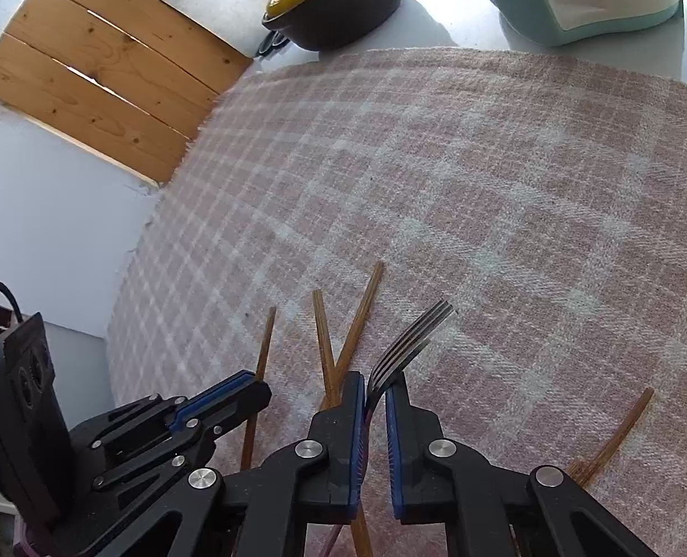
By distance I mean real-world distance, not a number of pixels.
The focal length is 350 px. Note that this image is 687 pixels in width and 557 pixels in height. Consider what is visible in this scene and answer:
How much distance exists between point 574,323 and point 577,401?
32 mm

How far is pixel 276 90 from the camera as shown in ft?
1.200

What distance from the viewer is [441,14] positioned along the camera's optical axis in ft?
0.786

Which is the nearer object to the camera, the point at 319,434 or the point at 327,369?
the point at 319,434

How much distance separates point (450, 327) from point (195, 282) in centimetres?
26.2

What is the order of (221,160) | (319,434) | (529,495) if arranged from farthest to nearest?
(221,160)
(319,434)
(529,495)

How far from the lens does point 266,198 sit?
0.284 m

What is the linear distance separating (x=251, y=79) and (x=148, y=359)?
0.414 meters

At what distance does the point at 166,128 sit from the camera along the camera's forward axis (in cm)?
48.0

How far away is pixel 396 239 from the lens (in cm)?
18.5

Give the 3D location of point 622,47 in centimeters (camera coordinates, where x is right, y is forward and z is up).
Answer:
(16.8, 12.4, 15.0)

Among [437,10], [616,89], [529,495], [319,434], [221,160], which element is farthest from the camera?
[221,160]

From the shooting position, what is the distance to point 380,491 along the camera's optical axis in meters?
0.142

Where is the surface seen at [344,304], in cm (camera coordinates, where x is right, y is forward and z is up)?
(0.0, 19.4, -1.5)

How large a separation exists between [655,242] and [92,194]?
664mm

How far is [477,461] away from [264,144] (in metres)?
0.331

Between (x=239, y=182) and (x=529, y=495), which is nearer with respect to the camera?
(x=529, y=495)

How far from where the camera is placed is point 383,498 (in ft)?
0.460

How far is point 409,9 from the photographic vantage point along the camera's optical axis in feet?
0.903

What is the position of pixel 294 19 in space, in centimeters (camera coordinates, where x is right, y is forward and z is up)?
(-5.6, 27.3, 26.0)

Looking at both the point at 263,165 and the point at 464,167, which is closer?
the point at 464,167

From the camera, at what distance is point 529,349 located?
12.4 cm

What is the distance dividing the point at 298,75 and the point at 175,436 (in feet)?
1.216
